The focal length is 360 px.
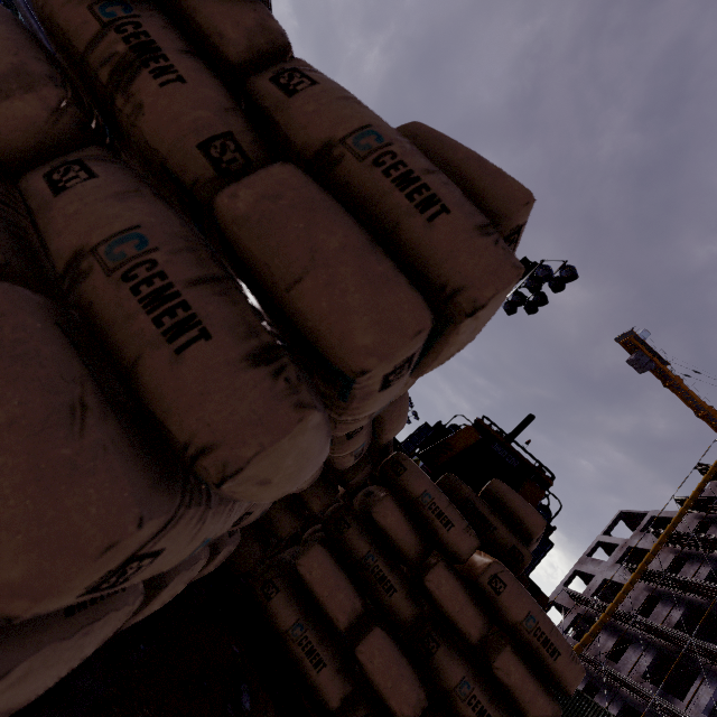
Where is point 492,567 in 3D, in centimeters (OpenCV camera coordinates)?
(64, 99, 170)

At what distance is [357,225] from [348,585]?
1.62 metres

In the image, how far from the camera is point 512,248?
2.48 ft

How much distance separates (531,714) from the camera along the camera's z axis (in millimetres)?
1521

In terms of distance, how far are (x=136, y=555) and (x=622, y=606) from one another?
40.2 metres

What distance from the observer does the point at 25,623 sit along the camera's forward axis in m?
0.39

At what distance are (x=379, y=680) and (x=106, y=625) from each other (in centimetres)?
141

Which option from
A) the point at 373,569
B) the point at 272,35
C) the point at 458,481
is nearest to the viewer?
the point at 272,35

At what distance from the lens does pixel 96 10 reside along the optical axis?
596 mm

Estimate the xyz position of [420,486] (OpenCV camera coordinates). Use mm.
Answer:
(319, 658, 1840)

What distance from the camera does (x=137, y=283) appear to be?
0.45 m

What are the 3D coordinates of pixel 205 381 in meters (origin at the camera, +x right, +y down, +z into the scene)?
(-0.17, 0.03, 0.41)

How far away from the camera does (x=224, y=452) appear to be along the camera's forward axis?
1.28 ft

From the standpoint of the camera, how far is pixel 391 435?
146 cm

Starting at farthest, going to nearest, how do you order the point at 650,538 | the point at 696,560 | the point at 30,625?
the point at 650,538, the point at 696,560, the point at 30,625

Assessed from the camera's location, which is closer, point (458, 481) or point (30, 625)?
point (30, 625)

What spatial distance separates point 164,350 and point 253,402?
125 mm

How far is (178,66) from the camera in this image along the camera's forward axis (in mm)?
596

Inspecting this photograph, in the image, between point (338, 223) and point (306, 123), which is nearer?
point (338, 223)

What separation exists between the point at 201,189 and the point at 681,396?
6809 cm

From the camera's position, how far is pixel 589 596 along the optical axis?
31.7 metres

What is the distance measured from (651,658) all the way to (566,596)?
10.5 meters

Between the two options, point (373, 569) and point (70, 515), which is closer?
point (70, 515)
